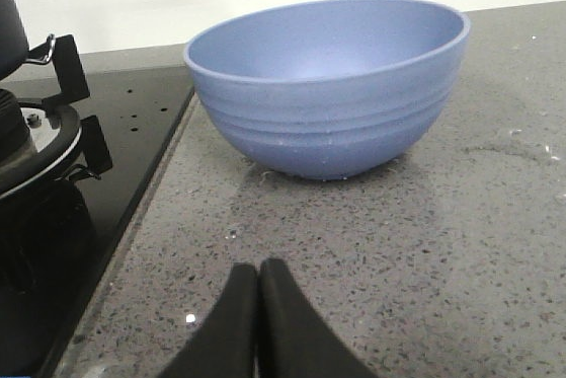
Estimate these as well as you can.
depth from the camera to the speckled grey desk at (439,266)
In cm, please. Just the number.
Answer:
20.8
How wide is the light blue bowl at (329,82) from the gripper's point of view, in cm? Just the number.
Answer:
12.3
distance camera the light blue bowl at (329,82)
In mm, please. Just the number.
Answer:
204
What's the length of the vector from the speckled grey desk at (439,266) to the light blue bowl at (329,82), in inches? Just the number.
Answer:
3.5
